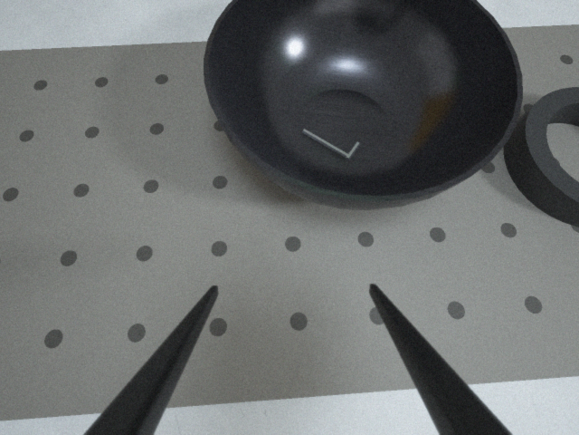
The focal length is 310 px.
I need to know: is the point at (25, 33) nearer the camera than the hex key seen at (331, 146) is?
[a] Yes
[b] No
b
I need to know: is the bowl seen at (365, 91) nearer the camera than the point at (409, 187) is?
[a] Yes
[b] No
b
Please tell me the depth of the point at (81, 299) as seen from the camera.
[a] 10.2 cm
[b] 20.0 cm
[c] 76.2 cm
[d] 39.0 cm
b
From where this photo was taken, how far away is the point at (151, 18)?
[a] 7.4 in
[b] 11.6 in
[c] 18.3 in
b
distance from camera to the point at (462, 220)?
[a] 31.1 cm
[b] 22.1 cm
b
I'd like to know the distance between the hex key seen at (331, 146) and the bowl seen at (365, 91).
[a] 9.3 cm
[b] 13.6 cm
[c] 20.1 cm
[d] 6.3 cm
d
